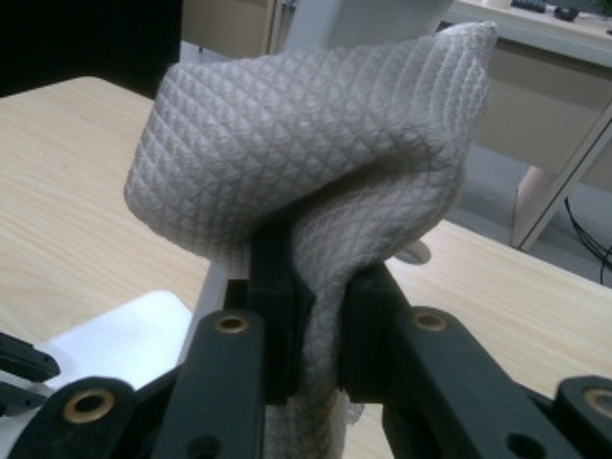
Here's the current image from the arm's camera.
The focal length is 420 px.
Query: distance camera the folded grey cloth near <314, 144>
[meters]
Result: 0.075 meters
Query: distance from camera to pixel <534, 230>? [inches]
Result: 64.1 inches
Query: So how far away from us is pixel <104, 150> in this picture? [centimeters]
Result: 47.2 centimeters
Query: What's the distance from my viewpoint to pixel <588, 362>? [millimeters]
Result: 378 millimeters
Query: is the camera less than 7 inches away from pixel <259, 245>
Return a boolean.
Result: true
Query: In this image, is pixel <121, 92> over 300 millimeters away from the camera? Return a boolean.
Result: true
